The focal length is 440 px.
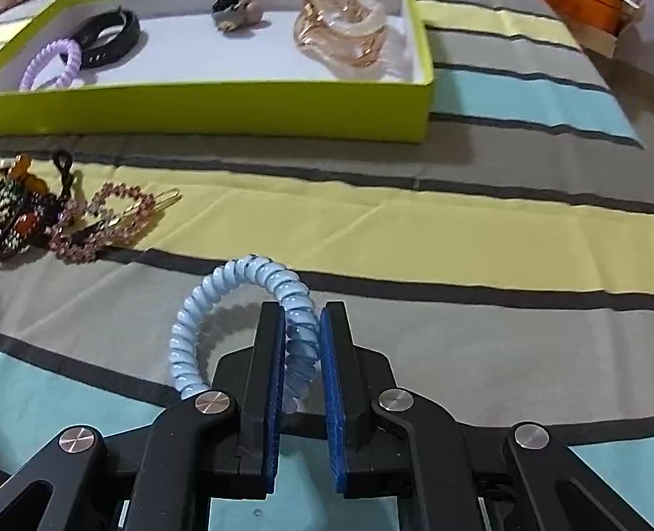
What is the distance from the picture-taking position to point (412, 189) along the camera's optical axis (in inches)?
7.19

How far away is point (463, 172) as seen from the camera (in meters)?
0.19

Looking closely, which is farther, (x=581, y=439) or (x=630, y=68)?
(x=630, y=68)

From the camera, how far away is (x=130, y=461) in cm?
6.5

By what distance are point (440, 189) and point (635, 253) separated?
96 millimetres

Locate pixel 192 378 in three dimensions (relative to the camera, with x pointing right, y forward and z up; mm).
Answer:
(-42, 133, -37)

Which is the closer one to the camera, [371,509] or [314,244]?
[371,509]

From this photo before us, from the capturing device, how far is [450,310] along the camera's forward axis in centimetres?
15.2

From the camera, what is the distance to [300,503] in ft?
0.38

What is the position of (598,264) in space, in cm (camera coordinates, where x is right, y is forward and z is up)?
(11.3, 15.9, -0.3)

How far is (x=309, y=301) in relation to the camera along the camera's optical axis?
0.13 m

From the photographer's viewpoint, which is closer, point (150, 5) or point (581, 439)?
point (581, 439)

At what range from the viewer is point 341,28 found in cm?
20.1

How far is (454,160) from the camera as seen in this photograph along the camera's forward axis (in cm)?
19.3

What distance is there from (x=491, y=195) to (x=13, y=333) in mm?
209

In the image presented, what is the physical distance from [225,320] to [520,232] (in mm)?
121

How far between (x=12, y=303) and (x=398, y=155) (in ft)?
0.60
